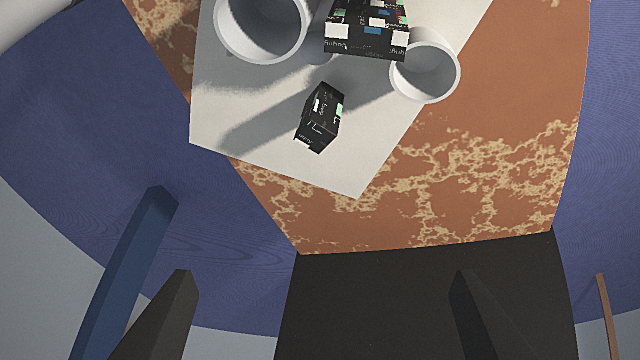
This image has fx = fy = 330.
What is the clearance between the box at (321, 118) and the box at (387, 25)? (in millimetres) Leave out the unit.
96
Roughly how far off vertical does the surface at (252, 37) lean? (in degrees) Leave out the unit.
1
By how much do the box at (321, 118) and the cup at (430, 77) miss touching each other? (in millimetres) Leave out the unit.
82
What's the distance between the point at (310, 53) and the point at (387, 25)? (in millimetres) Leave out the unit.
113
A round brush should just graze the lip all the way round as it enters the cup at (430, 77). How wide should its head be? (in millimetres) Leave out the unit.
70
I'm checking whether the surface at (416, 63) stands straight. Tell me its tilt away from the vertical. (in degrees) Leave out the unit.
90
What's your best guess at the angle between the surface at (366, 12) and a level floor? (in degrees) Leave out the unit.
90
